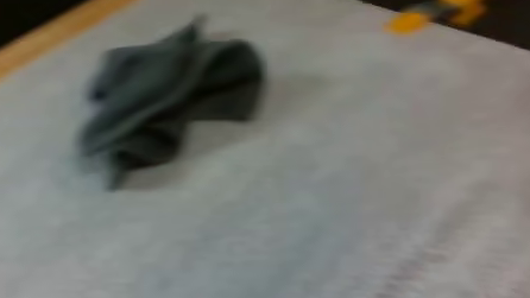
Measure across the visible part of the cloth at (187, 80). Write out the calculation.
Physical size ≈ 16.9 cm
Opposite edges: (83, 134), (253, 48)
Size in pixels = sqrt((253 - 83)^2 + (134 - 48)^2) = 191 px
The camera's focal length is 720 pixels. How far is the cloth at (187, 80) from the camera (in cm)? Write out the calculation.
Depth = focal length * physical size / size in pixels = 720 * 16.9 / 191 = 63.7 cm
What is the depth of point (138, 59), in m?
0.648
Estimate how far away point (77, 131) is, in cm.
63.5
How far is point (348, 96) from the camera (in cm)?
63.7
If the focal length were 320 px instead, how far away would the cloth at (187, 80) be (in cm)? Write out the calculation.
Depth = focal length * physical size / size in pixels = 320 * 16.9 / 191 = 28.3 cm
